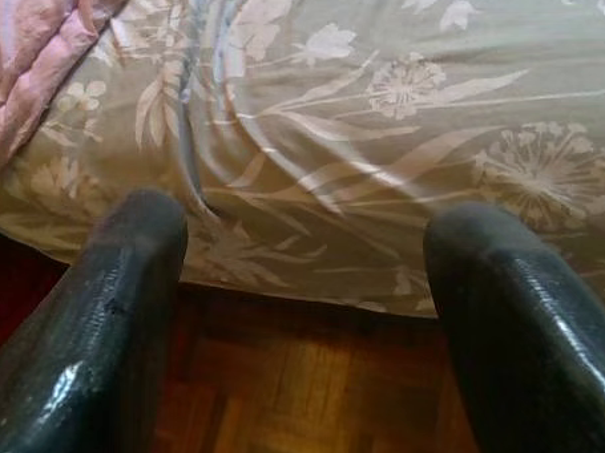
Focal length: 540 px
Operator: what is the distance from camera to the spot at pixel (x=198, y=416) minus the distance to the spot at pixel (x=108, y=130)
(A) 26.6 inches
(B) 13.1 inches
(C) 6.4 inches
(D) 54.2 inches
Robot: B
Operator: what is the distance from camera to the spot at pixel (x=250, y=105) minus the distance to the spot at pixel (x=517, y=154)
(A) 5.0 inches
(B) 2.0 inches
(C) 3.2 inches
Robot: C
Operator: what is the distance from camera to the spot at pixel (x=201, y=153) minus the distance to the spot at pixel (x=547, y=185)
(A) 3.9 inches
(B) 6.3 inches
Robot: A
